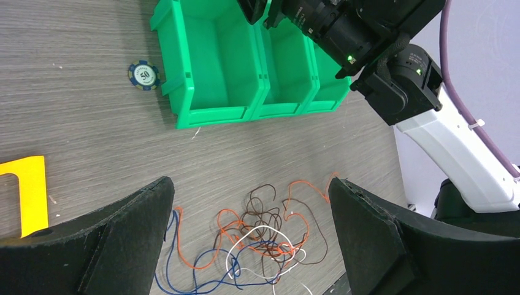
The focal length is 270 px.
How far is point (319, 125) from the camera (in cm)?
58.9
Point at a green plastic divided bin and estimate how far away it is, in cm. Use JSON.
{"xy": [215, 86], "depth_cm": 42.1}
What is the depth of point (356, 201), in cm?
10.9
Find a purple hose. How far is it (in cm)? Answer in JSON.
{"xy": [450, 89], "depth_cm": 30.7}
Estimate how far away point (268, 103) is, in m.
0.493
